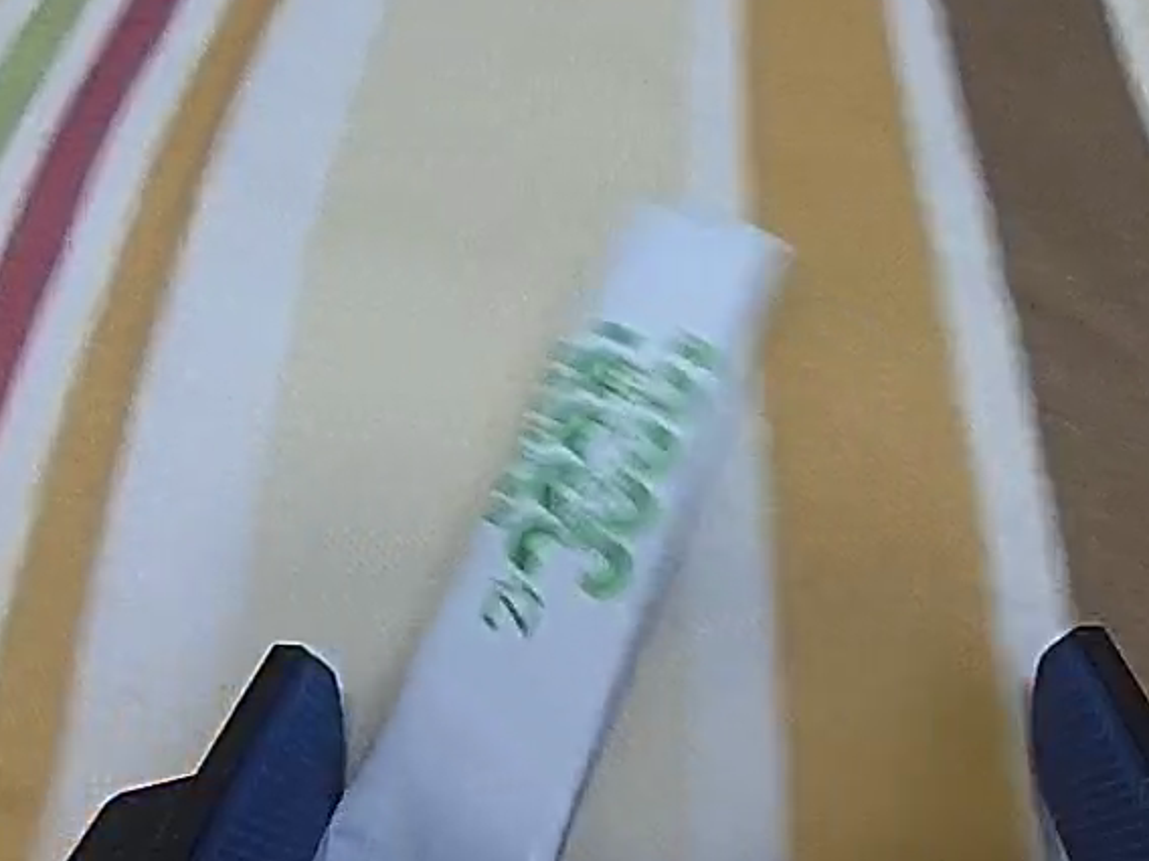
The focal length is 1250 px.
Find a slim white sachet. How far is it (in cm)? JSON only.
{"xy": [448, 833], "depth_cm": 11.1}
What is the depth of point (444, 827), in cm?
11.1
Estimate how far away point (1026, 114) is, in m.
0.175
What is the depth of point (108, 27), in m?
0.193
